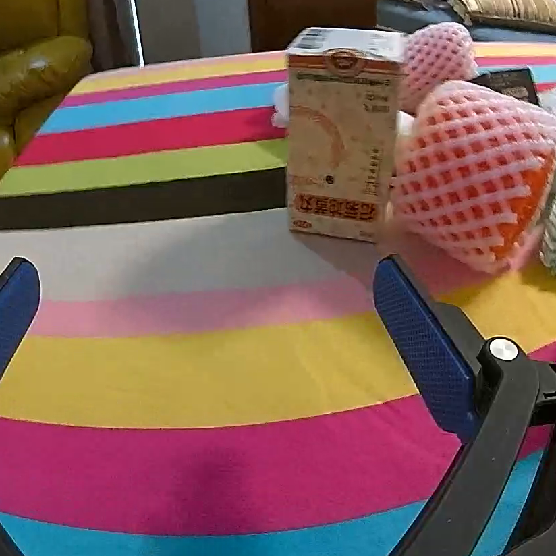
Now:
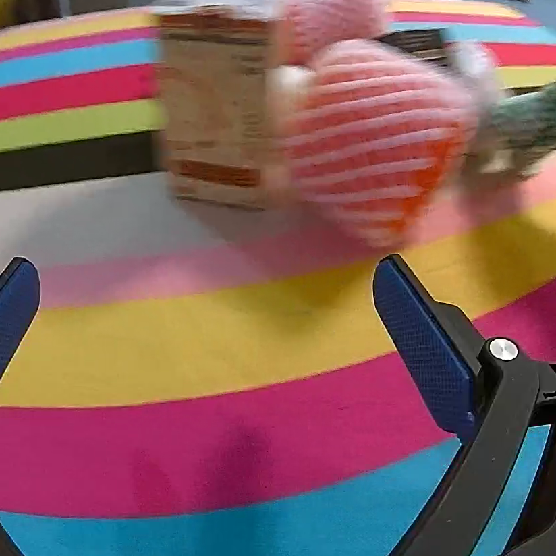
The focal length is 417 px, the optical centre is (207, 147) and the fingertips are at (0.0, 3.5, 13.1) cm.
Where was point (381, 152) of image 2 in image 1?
[483, 183]
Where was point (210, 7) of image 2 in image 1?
[339, 50]
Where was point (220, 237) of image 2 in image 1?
[338, 269]
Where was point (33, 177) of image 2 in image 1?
[146, 211]
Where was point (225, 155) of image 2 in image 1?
[345, 190]
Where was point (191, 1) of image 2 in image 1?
[316, 43]
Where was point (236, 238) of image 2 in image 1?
[352, 270]
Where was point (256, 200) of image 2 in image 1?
[372, 232]
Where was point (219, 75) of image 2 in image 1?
[344, 113]
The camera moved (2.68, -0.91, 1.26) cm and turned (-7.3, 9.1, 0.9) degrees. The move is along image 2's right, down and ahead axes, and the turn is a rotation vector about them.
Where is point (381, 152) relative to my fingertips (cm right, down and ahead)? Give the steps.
Same point in image 1: (483, 183)
Lens distortion: too large to triangulate
Depth by eye ≈ 14.9 cm
Right of the camera ≈ 6.6 cm
Down from the camera ≈ 0.2 cm
From the fingertips = (right, down, depth) − fingertips = (6.6, 0.2, 14.9) − (0.0, 3.5, 13.1) = (6.6, -3.3, 1.8) cm
Between the fingers? no
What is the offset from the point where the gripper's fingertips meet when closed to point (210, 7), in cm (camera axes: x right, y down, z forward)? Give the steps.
Same point in image 1: (339, 50)
Lens distortion: too large to triangulate
Depth by eye ≈ 15.3 cm
Right of the camera ≈ 0.1 cm
Down from the camera ≈ -5.4 cm
From the fingertips = (right, down, depth) − fingertips = (0.1, -5.4, 15.3) − (0.0, 3.5, 13.1) = (0.1, -8.9, 2.2) cm
Between the fingers? no
